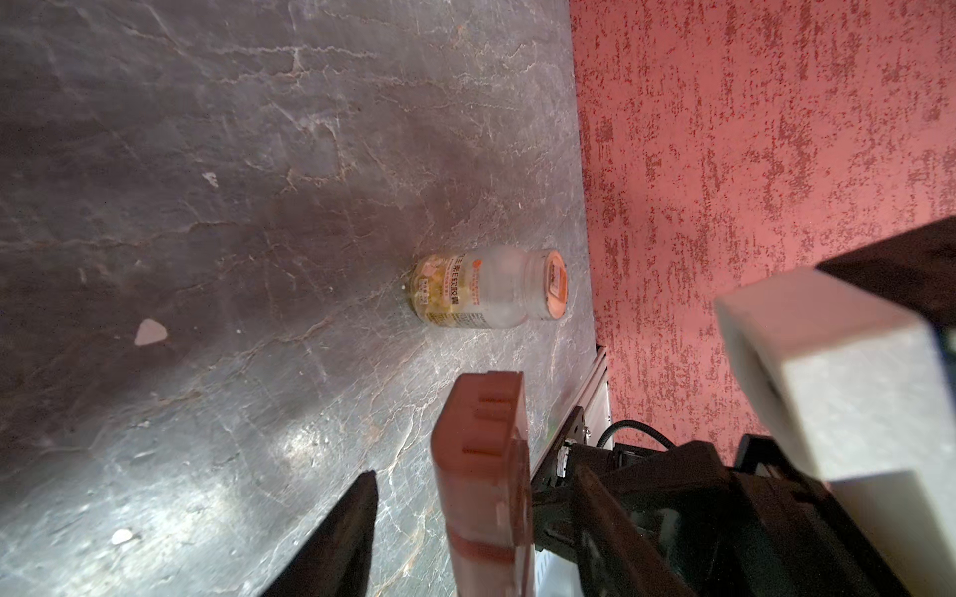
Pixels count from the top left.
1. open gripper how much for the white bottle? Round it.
2 inches.
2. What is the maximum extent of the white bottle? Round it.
4 inches.
